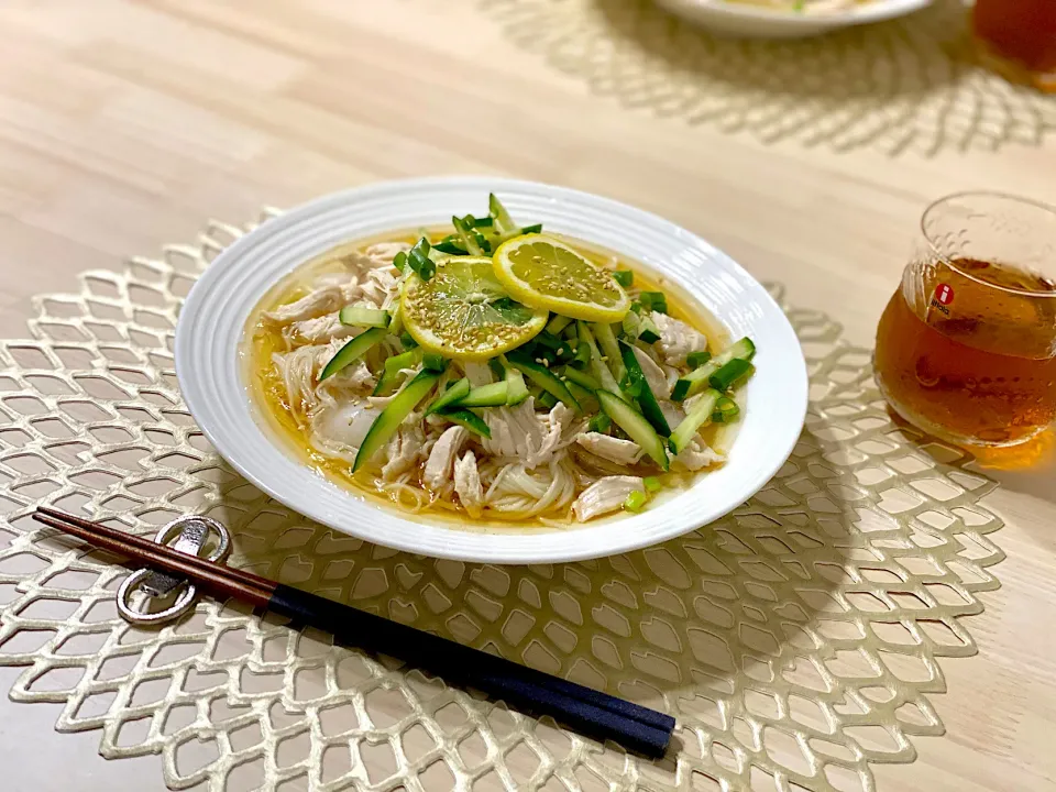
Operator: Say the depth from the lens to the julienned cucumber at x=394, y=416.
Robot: Approx. 19.9 inches.
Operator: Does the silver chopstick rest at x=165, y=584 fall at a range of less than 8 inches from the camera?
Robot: No.
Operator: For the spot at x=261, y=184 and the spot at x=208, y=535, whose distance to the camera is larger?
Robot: The spot at x=261, y=184.
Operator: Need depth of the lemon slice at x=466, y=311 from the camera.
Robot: Approx. 20.4 inches.
